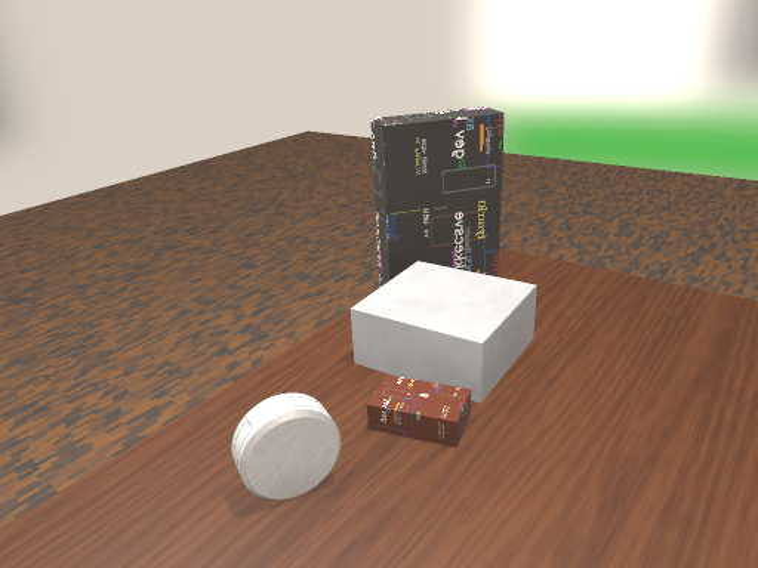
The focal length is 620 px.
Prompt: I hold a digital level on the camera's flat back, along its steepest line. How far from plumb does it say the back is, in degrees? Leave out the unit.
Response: 25

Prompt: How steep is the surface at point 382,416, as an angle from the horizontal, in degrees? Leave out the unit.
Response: 89

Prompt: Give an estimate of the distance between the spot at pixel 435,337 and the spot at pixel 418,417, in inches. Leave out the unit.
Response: 3.6

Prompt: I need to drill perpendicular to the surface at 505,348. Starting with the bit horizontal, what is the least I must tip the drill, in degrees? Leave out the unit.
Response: 0

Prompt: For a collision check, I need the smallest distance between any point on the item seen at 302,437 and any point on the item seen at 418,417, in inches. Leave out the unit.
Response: 2.1

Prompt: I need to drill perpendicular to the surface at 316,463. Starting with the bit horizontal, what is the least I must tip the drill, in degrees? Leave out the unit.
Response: 0

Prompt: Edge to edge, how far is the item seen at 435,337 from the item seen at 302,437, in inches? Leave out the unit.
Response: 5.5

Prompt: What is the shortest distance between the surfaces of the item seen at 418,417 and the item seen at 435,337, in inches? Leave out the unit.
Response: 0.8

